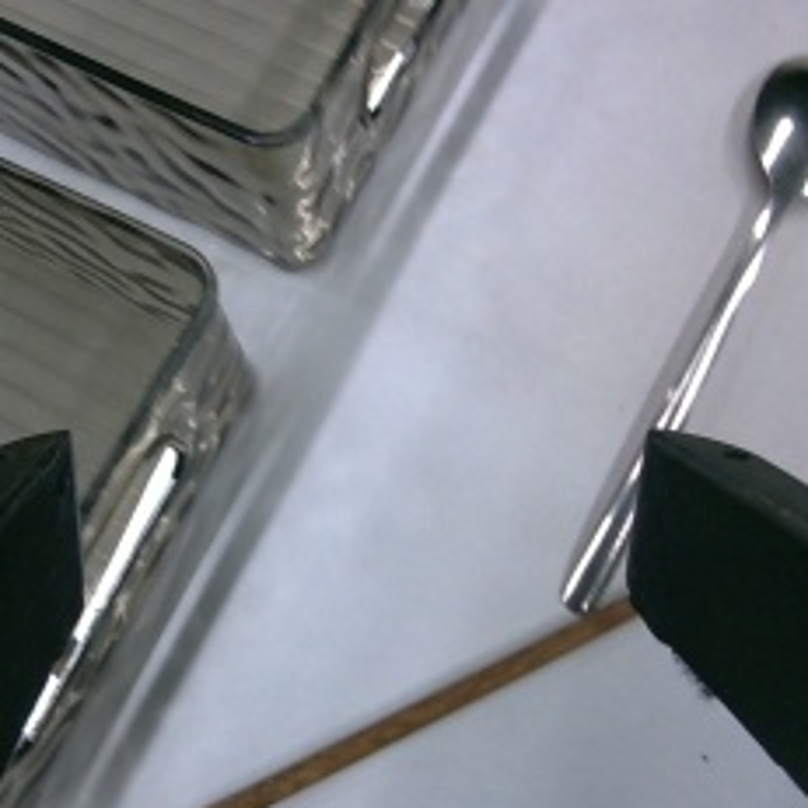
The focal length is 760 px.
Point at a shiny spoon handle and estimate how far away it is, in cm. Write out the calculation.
Pixel: (599, 557)
Edge pixels: (575, 606), (760, 210)
Apparent span = √((760 - 575)² + (606 - 210)²) = 437 px
Physical span ≈ 13.0 cm
Distance from the camera = focal length · physical span / apparent span = 760 · 13.0 / 437 = 22.6 cm
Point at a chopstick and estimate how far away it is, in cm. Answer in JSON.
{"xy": [281, 785], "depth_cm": 20.5}
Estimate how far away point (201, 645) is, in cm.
21.5
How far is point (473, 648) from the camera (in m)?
0.21
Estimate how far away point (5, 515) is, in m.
0.08
